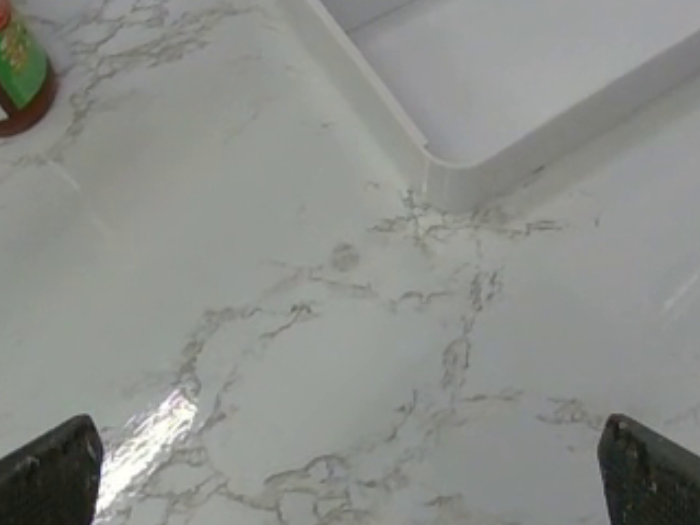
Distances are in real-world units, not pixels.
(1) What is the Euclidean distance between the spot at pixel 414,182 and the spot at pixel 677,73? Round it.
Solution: About 0.13 m apart.
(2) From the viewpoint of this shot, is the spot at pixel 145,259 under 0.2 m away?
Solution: No.
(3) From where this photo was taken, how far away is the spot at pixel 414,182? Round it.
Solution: Looks like 0.38 m.
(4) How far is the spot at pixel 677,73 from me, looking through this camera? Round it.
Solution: The camera is 0.38 m from the spot at pixel 677,73.
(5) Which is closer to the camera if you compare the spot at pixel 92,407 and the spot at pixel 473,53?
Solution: I'd say the spot at pixel 92,407.
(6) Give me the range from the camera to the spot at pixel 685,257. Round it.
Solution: Approximately 0.37 m.
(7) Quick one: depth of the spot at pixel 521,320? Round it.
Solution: That's 0.36 m.
